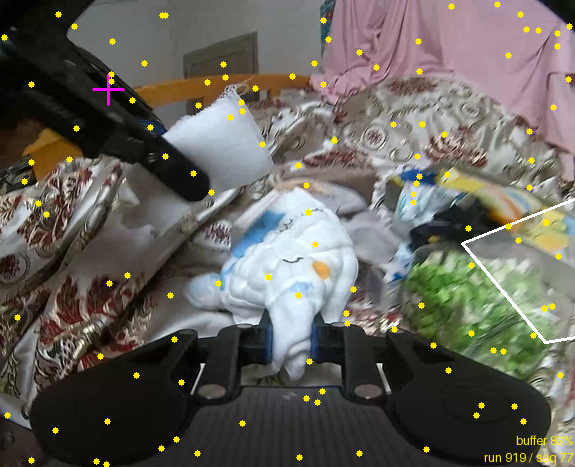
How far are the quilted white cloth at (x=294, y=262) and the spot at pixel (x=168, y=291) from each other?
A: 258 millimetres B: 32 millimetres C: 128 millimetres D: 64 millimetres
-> C: 128 millimetres
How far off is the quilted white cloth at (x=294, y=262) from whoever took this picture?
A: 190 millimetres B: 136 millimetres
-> B: 136 millimetres
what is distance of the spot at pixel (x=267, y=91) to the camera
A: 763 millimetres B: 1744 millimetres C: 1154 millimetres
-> A: 763 millimetres
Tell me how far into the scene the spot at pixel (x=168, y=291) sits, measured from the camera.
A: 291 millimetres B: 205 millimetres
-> B: 205 millimetres
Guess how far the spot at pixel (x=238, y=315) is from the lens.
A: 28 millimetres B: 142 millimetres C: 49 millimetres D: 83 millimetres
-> B: 142 millimetres
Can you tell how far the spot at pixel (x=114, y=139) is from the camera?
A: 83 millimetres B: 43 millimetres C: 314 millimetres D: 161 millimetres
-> A: 83 millimetres
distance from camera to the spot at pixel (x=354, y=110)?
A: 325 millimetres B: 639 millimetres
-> B: 639 millimetres
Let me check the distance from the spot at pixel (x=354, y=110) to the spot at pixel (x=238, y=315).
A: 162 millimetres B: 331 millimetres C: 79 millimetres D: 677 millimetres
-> D: 677 millimetres
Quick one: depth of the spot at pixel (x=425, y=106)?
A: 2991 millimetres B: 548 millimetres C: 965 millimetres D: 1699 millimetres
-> B: 548 millimetres
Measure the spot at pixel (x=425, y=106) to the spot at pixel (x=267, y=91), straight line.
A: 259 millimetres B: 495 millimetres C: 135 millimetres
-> B: 495 millimetres
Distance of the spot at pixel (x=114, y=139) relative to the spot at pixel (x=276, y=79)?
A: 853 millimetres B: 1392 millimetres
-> A: 853 millimetres
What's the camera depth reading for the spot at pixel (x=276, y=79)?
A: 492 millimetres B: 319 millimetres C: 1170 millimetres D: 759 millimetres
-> D: 759 millimetres
